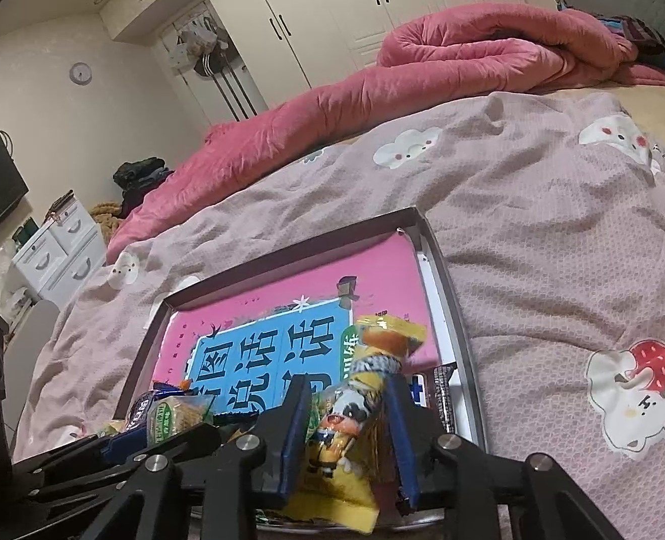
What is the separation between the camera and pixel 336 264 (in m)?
0.28

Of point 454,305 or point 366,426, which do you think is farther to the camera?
point 454,305

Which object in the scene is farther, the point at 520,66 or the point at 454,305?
the point at 520,66

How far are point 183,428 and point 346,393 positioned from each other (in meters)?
0.10

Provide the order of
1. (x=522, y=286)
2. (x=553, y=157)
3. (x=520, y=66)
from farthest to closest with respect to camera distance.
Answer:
(x=520, y=66)
(x=553, y=157)
(x=522, y=286)

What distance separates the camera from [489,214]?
0.22 metres

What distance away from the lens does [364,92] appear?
58.1 centimetres

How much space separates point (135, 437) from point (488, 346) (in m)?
0.22

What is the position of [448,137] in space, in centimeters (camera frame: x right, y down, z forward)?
(14.1, -16.9, 34.2)

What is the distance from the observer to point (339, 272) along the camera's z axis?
0.27m

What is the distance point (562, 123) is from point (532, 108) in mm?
76

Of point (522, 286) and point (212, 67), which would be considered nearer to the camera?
point (522, 286)

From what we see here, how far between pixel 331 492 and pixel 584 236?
22.9 cm

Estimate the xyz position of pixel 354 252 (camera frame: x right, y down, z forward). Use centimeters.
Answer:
(2.0, -1.6, 27.8)

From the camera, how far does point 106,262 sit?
64.1 centimetres

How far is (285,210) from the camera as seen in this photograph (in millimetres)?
372

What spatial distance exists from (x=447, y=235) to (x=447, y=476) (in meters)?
0.20

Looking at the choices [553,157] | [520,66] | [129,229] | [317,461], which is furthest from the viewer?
[129,229]

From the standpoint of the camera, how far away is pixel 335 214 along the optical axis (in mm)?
317

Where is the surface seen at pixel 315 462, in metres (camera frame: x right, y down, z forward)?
(-0.007, 0.067, 0.093)

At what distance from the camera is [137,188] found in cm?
174.8

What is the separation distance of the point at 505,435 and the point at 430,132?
1.213 feet

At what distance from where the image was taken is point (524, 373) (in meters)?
0.14
